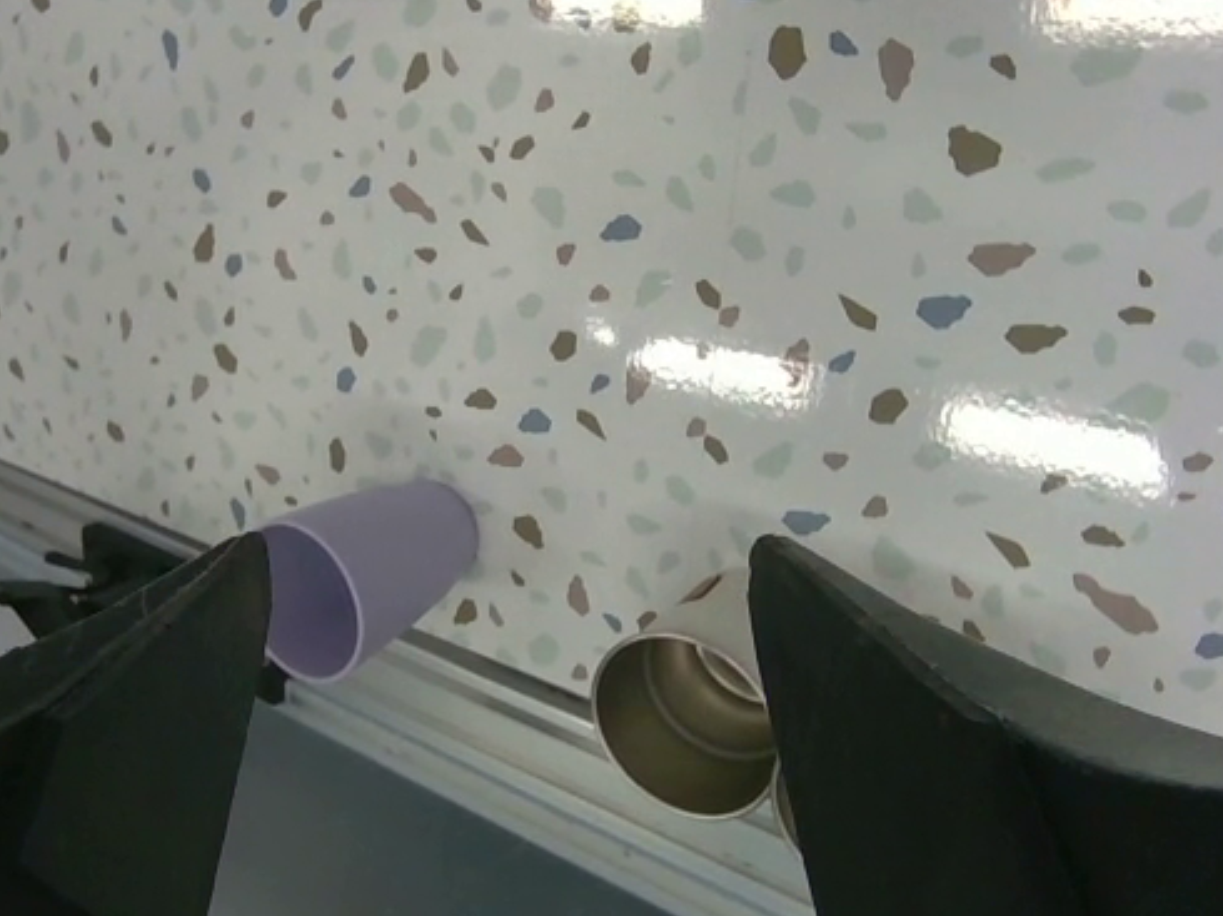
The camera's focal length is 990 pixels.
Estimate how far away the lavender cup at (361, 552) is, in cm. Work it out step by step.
Real size ≈ 7.0 cm
Endpoints: (344, 495), (388, 643)
Size in the image = sqrt((388 - 344)^2 + (643 - 495)^2) = 154 px
Distance from the camera = focal length * real size / size in the image = 990 * 7.0 / 154 = 45.0 cm
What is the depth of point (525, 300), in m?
0.460
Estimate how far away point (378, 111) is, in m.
0.479
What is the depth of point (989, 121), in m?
0.337
